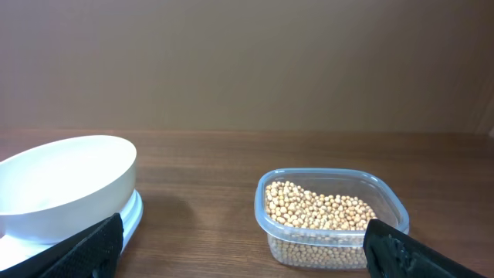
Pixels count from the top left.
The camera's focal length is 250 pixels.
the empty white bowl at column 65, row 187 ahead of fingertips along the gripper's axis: 21.8 cm
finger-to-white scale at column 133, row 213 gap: 28.6 cm
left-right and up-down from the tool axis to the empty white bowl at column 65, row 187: Left 25.6 cm; down 13.8 cm
